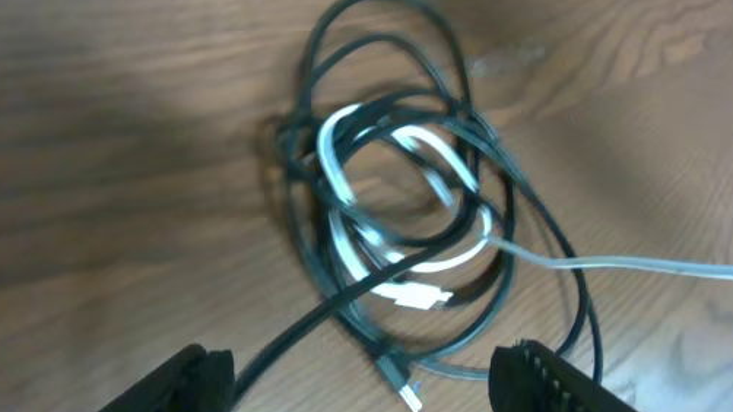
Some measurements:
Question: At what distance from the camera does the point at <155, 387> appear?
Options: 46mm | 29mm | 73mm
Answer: 73mm

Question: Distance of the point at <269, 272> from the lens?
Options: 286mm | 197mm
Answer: 197mm

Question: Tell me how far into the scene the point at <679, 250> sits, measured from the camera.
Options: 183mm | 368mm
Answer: 368mm

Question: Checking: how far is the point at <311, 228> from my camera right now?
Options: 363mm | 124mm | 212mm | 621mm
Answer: 212mm

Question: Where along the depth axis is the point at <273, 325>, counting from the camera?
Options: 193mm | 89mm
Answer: 193mm

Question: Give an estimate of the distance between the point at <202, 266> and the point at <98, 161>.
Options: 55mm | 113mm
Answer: 55mm

